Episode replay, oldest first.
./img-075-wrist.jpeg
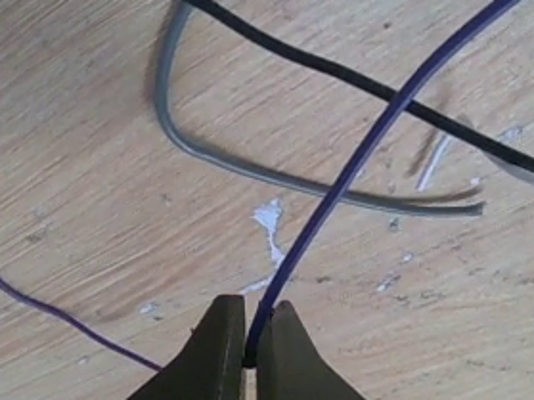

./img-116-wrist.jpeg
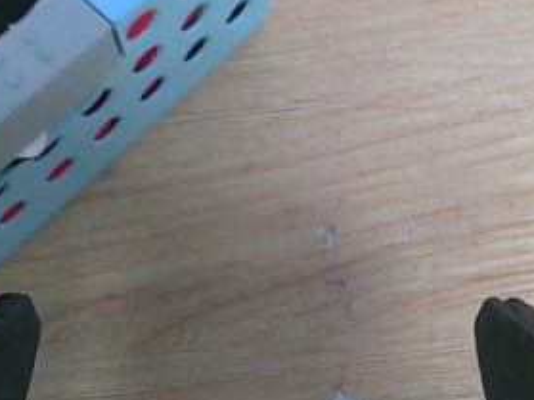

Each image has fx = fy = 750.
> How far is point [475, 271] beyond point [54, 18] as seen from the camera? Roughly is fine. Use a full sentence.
Subtracting the depth of point [54, 18] from that of point [475, 271] gives 3 inches.
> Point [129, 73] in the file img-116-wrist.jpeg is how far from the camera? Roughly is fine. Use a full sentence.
The range from the camera to point [129, 73] in the file img-116-wrist.jpeg is 7 inches.
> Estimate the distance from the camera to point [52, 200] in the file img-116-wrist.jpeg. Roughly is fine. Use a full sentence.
The scene depth at point [52, 200] in the file img-116-wrist.jpeg is 7 inches.
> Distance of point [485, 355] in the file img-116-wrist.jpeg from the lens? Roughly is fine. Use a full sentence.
The scene depth at point [485, 355] in the file img-116-wrist.jpeg is 6 inches.
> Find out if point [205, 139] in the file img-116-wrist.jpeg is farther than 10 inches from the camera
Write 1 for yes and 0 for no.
0
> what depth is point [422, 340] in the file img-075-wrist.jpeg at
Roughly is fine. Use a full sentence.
In camera coordinates, point [422, 340] in the file img-075-wrist.jpeg has a depth of 10 inches.
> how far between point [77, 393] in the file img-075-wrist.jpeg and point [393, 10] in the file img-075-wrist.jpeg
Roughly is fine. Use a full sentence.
The vector from point [77, 393] in the file img-075-wrist.jpeg to point [393, 10] in the file img-075-wrist.jpeg has a length of 7 inches.
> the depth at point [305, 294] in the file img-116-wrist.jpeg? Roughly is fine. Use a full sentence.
Point [305, 294] in the file img-116-wrist.jpeg sits 7 inches from the camera.
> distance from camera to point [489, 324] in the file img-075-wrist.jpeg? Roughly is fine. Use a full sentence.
In camera coordinates, point [489, 324] in the file img-075-wrist.jpeg has a depth of 10 inches.
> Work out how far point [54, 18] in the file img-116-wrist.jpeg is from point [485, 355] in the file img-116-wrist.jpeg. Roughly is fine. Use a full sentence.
The Euclidean distance from point [54, 18] in the file img-116-wrist.jpeg to point [485, 355] in the file img-116-wrist.jpeg measures 4 inches.
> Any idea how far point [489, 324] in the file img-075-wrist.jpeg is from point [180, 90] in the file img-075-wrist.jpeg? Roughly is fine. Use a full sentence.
A string stretched from point [489, 324] in the file img-075-wrist.jpeg to point [180, 90] in the file img-075-wrist.jpeg would measure 6 inches.
